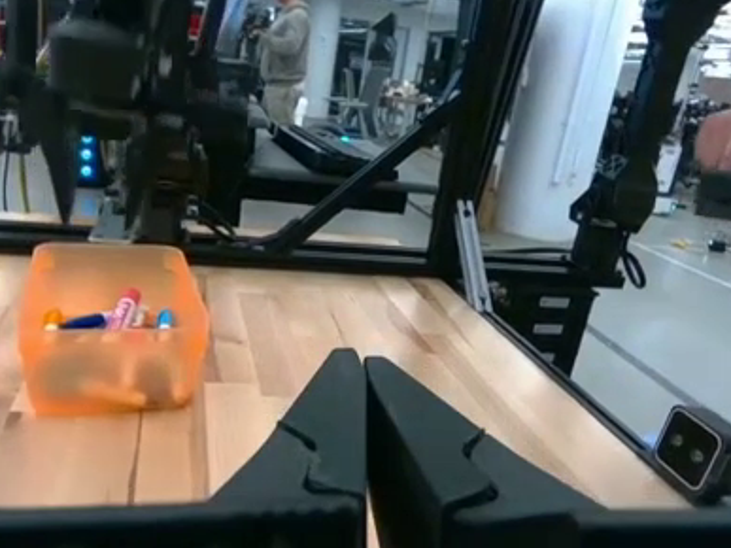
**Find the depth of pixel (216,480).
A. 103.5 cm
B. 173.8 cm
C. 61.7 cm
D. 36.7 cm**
D.

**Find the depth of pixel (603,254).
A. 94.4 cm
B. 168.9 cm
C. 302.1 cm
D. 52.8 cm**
A.

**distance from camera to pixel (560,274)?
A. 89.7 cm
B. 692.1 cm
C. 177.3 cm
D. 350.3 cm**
A.

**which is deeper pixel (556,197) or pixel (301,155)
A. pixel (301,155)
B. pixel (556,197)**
B.

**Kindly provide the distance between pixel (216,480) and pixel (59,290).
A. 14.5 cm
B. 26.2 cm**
B.

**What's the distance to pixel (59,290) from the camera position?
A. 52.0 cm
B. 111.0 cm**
A.

